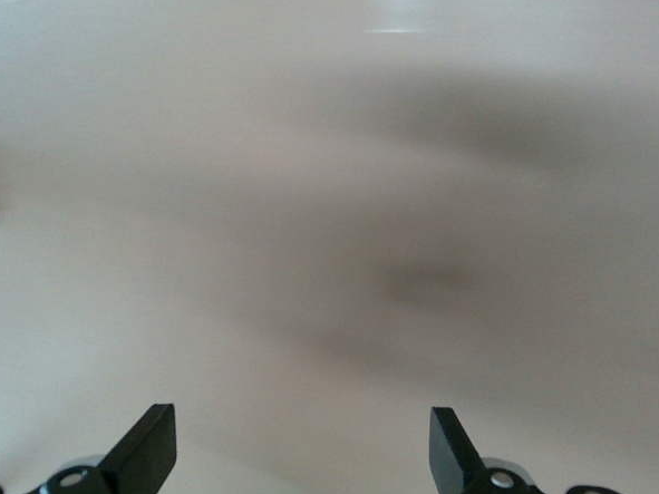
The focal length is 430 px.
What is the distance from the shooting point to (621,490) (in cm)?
30.5

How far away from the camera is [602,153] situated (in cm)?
22.5

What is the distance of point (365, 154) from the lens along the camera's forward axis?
269 millimetres

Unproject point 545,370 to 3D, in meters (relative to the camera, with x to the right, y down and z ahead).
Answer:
(0.145, 0.083, 0.287)

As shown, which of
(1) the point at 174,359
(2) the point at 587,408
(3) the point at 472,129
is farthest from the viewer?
(1) the point at 174,359

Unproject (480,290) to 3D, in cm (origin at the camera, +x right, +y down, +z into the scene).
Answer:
(9.8, 2.8, 28.0)

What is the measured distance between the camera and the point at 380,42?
240 millimetres

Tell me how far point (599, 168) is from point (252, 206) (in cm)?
21.7

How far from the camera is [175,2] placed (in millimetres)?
271

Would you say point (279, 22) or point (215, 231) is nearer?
point (279, 22)

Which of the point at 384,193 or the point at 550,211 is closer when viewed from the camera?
the point at 550,211

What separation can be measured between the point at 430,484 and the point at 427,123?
0.991 ft

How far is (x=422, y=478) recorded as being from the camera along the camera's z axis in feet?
1.209

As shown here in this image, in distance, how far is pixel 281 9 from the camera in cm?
25.1

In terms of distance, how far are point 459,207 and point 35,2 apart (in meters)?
0.327

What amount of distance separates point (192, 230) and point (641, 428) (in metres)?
0.347

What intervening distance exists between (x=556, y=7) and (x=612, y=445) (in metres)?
0.280

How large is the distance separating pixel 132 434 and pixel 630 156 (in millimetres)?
255

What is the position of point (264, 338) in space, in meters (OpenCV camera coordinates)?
(-0.054, 0.077, 0.364)

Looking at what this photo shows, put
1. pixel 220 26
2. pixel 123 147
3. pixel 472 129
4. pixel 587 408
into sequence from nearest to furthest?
1. pixel 472 129
2. pixel 220 26
3. pixel 587 408
4. pixel 123 147

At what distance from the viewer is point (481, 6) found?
0.711 ft

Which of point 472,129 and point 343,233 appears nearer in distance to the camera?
point 472,129

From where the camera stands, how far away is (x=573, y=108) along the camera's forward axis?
0.221 meters
